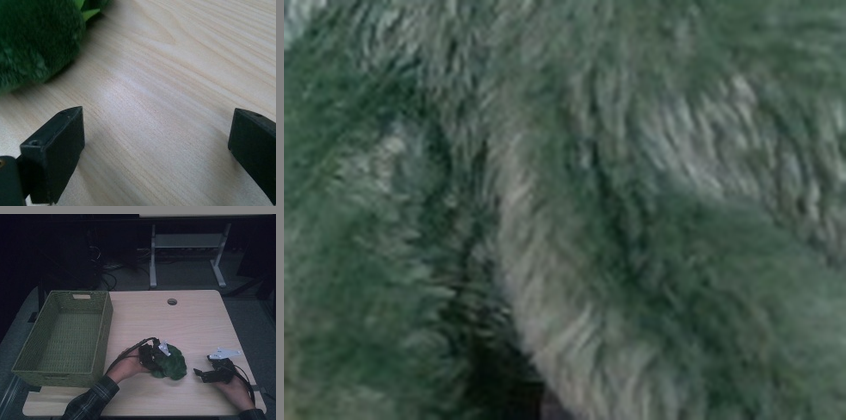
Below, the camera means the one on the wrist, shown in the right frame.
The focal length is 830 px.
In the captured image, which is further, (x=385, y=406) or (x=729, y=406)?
(x=385, y=406)

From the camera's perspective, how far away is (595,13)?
0.258 ft

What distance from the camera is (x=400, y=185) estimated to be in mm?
92

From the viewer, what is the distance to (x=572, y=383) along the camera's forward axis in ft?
0.248

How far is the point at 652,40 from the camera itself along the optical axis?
0.249 feet

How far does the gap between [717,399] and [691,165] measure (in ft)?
0.068

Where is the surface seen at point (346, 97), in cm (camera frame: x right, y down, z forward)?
(-2.3, -1.2, 9.4)

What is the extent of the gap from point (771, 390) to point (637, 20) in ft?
0.116

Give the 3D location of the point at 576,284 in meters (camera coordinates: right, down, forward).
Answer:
(0.001, 0.007, 0.076)

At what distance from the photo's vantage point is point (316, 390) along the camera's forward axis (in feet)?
0.311

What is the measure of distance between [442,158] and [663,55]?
0.028 m

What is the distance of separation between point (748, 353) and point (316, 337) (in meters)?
0.051

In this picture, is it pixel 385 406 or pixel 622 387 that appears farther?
pixel 385 406

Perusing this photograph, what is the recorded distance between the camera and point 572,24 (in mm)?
80

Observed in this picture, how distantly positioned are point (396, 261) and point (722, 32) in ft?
0.140

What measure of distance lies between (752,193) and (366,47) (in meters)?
0.046

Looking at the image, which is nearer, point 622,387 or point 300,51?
point 622,387

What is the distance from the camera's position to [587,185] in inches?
3.02

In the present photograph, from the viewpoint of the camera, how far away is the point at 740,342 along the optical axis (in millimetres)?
67

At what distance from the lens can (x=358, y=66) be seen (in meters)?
0.094

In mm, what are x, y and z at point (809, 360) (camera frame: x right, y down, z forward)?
(20, 12, 64)
